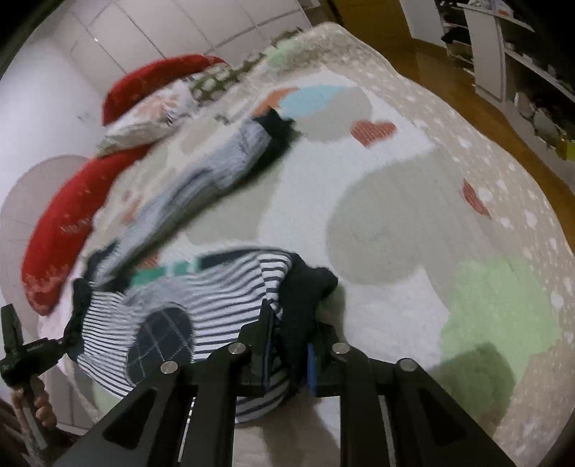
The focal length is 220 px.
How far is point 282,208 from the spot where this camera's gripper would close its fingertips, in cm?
8.6

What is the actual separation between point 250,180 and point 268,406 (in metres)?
0.201

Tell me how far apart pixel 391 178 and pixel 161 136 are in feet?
2.498

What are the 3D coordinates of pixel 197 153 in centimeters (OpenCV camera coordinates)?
(-15.2, -16.6, 34.5)

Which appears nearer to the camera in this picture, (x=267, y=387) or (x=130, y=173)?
(x=267, y=387)

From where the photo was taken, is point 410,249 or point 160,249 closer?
point 410,249

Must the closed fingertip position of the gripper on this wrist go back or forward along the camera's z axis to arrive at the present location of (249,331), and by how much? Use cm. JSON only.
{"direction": "back", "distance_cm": 3.7}

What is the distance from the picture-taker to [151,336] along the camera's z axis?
0.172 metres

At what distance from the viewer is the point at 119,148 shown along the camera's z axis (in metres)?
0.595

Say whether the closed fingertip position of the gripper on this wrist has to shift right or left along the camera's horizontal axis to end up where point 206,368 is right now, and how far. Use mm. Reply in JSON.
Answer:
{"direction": "left", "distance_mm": 28}

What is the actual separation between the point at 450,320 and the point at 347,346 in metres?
0.064

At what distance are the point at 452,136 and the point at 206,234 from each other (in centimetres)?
26.3

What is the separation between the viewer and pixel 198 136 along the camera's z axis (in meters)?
0.396

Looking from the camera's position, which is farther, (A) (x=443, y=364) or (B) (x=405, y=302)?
(B) (x=405, y=302)

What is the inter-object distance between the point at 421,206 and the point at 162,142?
74.7 centimetres

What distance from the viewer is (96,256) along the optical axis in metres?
0.285

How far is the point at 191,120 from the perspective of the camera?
54.4 centimetres

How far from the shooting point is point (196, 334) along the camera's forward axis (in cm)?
14.7

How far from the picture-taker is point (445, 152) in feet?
0.449

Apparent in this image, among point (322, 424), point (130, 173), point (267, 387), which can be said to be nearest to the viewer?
point (267, 387)

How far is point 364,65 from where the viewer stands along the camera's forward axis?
0.258 meters

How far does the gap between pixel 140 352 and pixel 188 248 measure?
0.123 meters

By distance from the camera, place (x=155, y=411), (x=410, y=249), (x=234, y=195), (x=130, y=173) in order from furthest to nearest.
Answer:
(x=130, y=173) > (x=234, y=195) > (x=410, y=249) > (x=155, y=411)

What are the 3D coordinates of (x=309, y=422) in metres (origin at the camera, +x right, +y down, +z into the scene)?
(0.014, 0.098, 0.094)

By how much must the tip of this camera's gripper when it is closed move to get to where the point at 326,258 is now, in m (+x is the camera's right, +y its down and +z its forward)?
(0.026, -0.029, 0.013)

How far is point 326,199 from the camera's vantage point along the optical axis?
0.165m

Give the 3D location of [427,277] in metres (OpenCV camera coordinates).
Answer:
(0.081, 0.017, 0.105)
